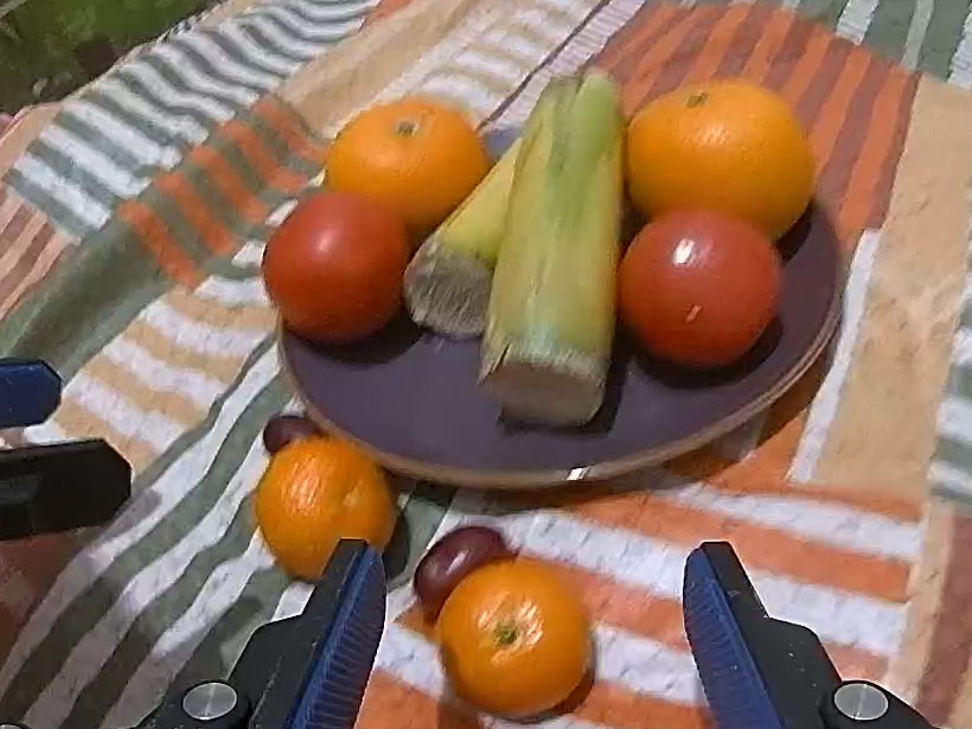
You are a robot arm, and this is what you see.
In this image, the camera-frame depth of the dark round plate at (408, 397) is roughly 224 millimeters.
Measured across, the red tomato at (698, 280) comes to 44 millimeters.
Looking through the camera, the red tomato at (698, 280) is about 188 millimeters away.
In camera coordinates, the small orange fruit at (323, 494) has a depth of 175 millimeters.
